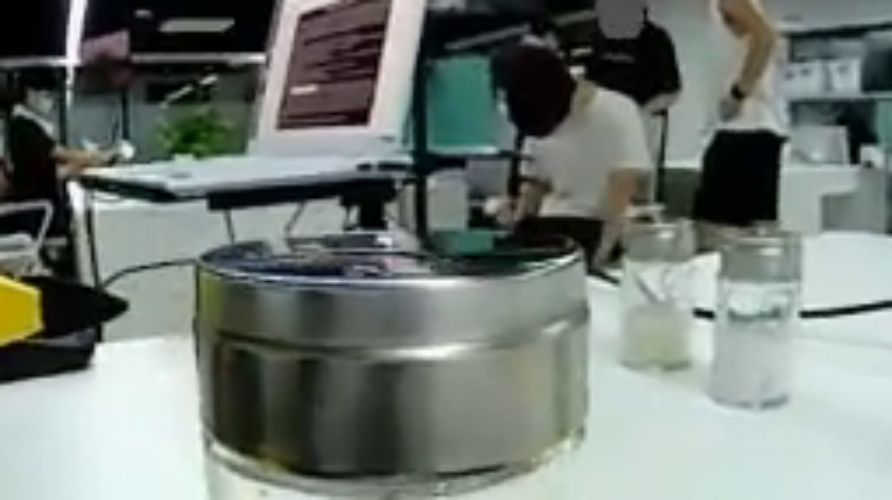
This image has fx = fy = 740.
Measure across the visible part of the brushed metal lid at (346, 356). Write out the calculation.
Actual size ≈ 4.7 cm
Edges: (201, 356), (585, 356)
Size in pixels = 585 - 201 = 384 px
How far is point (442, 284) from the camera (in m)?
0.078
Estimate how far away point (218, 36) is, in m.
4.978
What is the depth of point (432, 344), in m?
0.078
